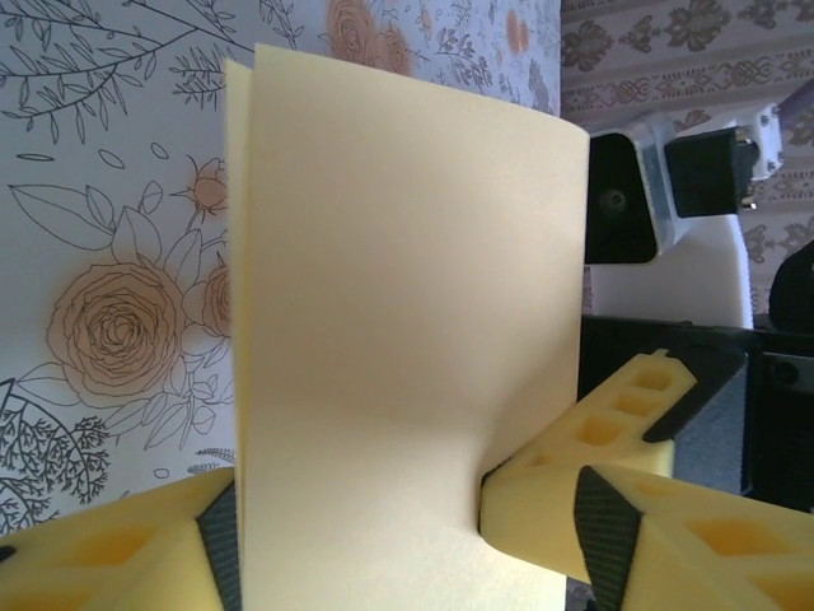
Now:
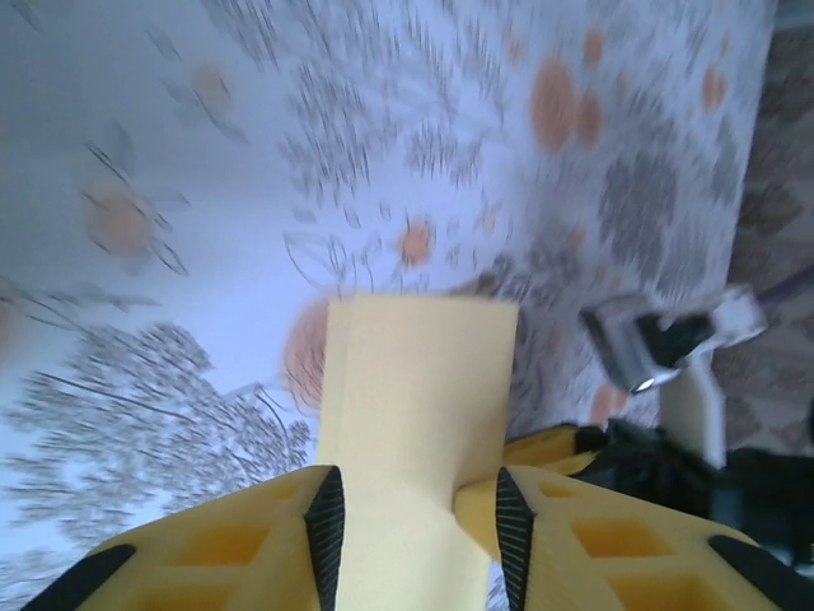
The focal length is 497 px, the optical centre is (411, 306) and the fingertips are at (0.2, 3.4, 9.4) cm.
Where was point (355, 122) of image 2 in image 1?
[85, 31]
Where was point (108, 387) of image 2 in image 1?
out of view
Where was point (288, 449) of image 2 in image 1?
[77, 453]
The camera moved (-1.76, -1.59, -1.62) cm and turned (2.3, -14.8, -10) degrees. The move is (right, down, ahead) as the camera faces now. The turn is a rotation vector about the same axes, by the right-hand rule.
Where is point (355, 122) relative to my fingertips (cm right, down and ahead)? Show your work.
Same point in image 1: (85, 31)
Lens distortion: small
Without the rotation = (85, 31) rotated by (-2.3, 14.8, 10) degrees = (291, 49)
Shift in y = 49 - 122 = -73 px
Pixels from centre = 49 - 306 = -257 px
Depth = (focal length × move down - pixels from centre × move ahead) / shift = (497 × (-1.59) - (-257) × (-1.62)) / (-73) = (-790.23 - 416.34) / (-73) = -1206.57 / (-73) = 16.5 cm
Right of the camera = (x - centre x) × depth / focal length = (355 - 411) × 16.5 / 497 = -1.9 cm
Down from the camera = (y - centre y) × depth / focal length = (122 - 306) × 16.5 / 497 = -6.1 cm
From the fingertips = (right, down, depth) - fingertips = (-1.9, -6.1, 16.5) - (0.2, 3.4, 9.4) = (-2.1, -9.5, 7.1) cm
Between the fingers? no
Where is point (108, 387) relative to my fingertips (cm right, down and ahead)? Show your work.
Same point in image 1: out of view, so can't triangulate
Depth by eye ≈ 12.2 cm
Right of the camera = (x - centre x) × depth / focal length = (108 - 411) × 12.2 / 497 = -7.4 cm
Down from the camera = (y - centre y) × depth / focal length = (387 - 306) × 12.2 / 497 = 2.0 cm
From the fingertips = (right, down, depth) - fingertips = (-7.4, 2.0, 12.2) - (0.2, 3.4, 9.4) = (-7.6, -1.4, 2.8) cm
Between the fingers? no
